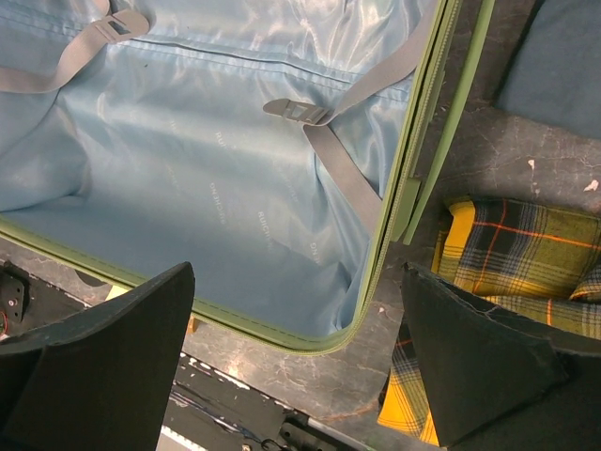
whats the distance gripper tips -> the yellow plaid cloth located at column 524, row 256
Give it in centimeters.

~22.9cm

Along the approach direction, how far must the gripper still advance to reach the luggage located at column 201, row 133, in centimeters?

~22.4cm

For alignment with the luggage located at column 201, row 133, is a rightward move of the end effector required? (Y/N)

N

